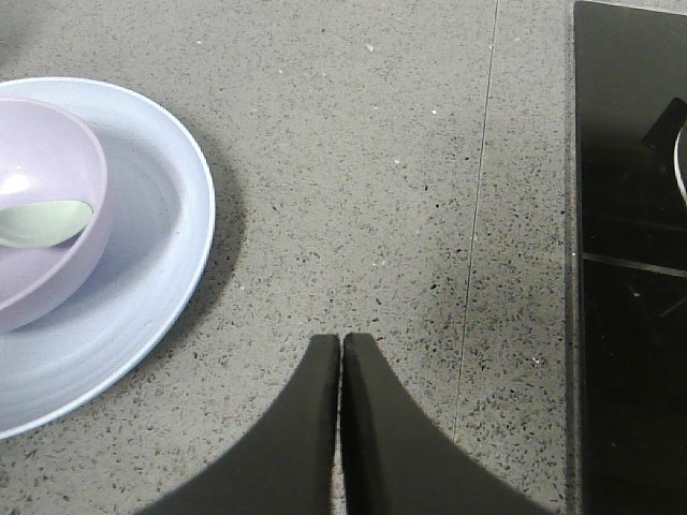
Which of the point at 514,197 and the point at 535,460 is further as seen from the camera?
the point at 514,197

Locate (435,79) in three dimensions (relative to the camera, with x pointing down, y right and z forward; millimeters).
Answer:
(-118, 68, 393)

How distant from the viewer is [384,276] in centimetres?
30.6

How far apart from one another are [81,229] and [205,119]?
0.113 m

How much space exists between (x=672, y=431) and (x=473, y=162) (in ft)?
0.616

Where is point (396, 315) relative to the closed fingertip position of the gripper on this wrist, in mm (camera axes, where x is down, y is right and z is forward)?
(13, 29, 172)

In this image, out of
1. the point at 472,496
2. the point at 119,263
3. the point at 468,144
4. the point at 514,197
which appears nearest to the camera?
the point at 472,496

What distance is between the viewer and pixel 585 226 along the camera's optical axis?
321 millimetres

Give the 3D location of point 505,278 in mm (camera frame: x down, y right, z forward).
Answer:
(23, 94, 307)

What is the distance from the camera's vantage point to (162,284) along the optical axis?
28.8cm

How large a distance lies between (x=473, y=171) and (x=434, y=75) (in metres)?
0.092

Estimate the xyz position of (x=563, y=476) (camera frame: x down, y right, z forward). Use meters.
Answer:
(0.113, 0.103, 0.251)

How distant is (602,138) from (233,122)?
0.823 feet

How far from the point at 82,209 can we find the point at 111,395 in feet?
0.363

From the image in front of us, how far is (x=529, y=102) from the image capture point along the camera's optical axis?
0.382 metres

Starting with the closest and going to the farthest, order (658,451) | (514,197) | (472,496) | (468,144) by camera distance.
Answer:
(472,496), (658,451), (514,197), (468,144)

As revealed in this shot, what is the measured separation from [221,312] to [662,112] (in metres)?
0.327

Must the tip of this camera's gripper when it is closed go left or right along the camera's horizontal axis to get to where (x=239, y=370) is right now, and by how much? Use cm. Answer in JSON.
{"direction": "left", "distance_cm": 5.4}

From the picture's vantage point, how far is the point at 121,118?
33.7cm

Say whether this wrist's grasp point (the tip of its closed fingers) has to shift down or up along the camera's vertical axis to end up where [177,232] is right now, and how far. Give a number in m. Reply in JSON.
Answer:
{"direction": "up", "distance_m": 0.034}

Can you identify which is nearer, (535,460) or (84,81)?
(535,460)

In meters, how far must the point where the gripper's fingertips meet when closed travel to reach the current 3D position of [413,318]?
0.177

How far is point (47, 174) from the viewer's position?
0.312 meters

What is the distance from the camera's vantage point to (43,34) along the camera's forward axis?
40.7 cm

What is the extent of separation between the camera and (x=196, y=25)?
419 millimetres

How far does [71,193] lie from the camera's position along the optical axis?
0.311 meters

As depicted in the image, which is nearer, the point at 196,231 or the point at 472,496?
the point at 472,496
